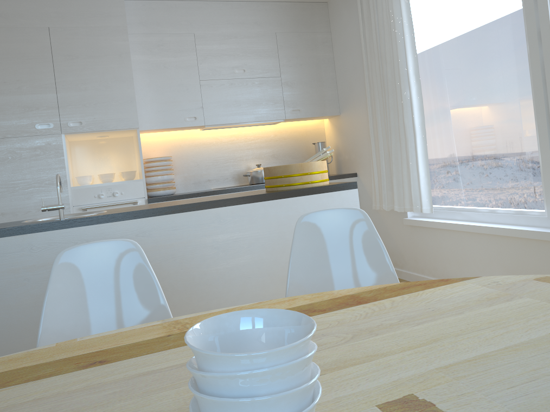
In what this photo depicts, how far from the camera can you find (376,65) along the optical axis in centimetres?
398

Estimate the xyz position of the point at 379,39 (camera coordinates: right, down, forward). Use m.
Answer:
(0.86, -1.36, 3.85)

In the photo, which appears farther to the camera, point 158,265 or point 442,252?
point 442,252

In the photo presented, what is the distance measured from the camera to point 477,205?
337 cm

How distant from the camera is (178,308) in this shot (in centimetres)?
235

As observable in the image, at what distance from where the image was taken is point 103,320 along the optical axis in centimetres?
153

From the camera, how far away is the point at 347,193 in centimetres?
264

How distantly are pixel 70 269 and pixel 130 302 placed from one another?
0.71 ft

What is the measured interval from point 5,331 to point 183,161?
2.80 m

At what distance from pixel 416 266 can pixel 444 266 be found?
357 millimetres

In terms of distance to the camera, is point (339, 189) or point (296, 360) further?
point (339, 189)

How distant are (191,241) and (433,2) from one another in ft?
8.39

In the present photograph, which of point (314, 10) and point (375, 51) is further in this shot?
point (314, 10)

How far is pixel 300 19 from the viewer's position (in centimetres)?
466

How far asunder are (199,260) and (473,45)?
2.31m

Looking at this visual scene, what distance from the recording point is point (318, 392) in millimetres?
556

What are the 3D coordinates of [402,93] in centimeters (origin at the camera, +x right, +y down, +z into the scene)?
(99, -87, 367)

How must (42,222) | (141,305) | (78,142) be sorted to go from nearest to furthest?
(141,305)
(42,222)
(78,142)

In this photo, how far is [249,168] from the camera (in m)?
4.93

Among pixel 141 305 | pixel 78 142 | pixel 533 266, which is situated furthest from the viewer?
pixel 78 142

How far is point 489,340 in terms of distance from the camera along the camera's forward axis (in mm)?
845

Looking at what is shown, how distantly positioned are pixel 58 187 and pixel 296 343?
6.51ft

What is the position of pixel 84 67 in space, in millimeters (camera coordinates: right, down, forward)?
(-1538, -1123, 3822)
